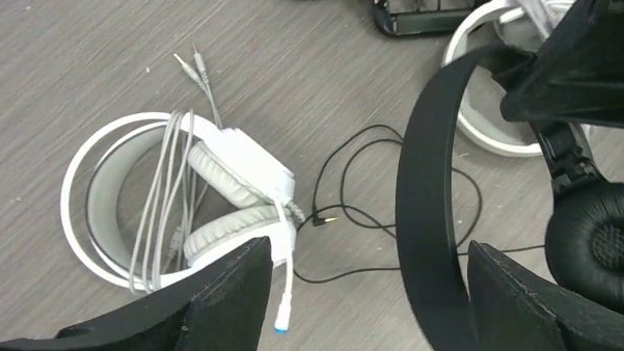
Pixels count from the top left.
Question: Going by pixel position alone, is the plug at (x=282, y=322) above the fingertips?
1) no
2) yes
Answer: 1

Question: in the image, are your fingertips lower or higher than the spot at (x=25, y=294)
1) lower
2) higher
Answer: 2

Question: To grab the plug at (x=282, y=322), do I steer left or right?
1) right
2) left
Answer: 2

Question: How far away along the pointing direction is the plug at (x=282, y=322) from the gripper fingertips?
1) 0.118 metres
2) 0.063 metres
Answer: 2

